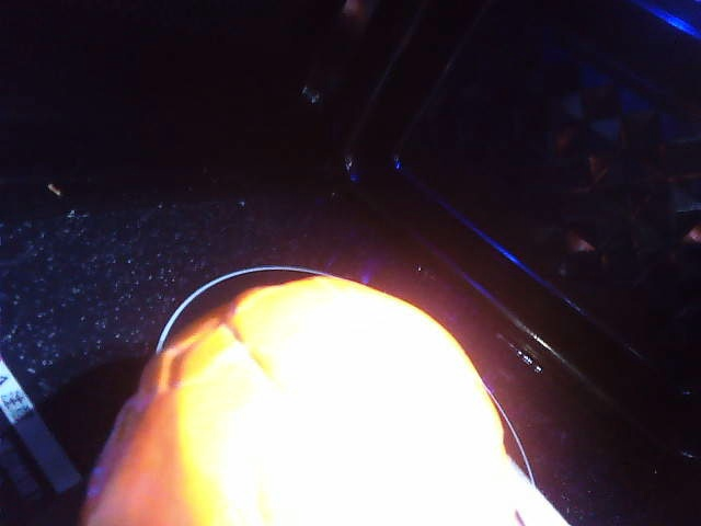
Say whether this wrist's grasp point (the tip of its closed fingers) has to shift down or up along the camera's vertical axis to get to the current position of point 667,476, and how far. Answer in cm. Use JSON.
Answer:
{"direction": "down", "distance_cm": 7.7}

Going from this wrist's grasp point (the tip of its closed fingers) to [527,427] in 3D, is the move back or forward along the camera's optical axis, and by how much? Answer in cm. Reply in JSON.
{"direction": "forward", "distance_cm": 15.7}

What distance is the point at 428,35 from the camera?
0.304 m

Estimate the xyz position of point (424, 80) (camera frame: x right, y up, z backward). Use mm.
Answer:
(43, 116, -321)

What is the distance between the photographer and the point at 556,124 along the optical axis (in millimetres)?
294

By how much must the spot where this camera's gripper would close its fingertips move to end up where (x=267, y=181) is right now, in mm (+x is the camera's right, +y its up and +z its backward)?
(-45, 86, -207)

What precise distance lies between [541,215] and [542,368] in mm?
94

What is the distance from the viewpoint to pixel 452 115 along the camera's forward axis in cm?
32.4

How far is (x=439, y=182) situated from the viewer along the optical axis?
1.118ft

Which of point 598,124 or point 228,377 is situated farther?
point 598,124

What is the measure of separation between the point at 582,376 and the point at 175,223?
246 mm

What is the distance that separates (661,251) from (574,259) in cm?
4.6

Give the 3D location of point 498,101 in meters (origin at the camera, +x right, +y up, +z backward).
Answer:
(0.087, 0.098, -0.307)

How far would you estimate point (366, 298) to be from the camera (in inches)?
3.57

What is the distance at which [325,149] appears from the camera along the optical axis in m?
0.345

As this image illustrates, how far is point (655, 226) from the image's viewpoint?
282 mm

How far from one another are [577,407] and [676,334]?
0.239ft

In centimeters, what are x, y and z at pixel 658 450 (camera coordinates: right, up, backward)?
(16.9, -10.6, -27.9)

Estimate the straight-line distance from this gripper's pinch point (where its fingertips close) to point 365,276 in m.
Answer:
0.193

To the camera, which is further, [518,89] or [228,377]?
[518,89]

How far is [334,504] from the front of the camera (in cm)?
6.5

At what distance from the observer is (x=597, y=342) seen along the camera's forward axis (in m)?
0.309

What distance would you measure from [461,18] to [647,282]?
19.0 cm

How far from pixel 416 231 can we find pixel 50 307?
22.9 centimetres

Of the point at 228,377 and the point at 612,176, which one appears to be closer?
the point at 228,377
